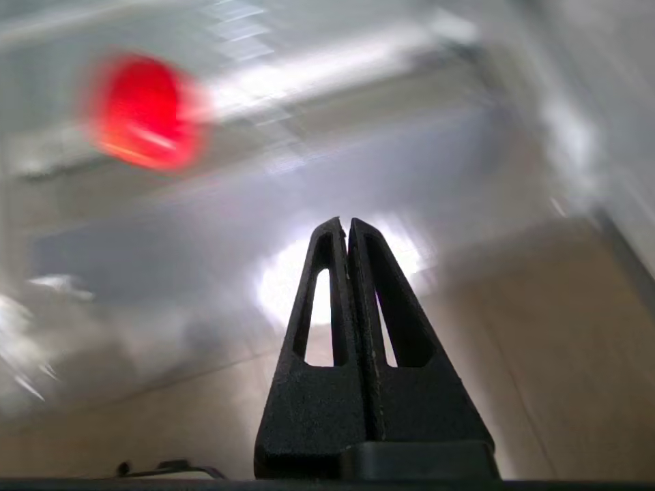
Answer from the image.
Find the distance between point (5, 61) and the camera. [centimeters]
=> About 37.1 centimeters.
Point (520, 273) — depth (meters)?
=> About 1.223 meters.
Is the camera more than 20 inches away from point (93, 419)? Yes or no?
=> Yes.
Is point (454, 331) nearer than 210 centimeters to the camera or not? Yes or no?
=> Yes.
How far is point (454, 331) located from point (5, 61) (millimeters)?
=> About 1084 millimeters.
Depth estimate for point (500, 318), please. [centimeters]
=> About 118.5 centimeters.
